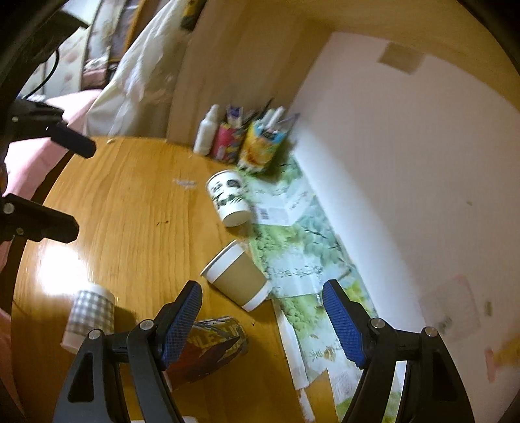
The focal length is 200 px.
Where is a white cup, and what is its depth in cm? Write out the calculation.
Position in the image: (224, 188)
Opposite edges: (219, 172), (241, 224)
Size in pixels = sqrt((241 - 219)**2 + (224 - 172)**2) = 56 px
True size ~ 10.2 cm
Distance = focal length * true size / size in pixels = 200 * 10.2 / 56 = 36.4 cm
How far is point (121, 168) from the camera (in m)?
0.342
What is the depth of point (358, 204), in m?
0.279
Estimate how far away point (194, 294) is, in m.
0.102
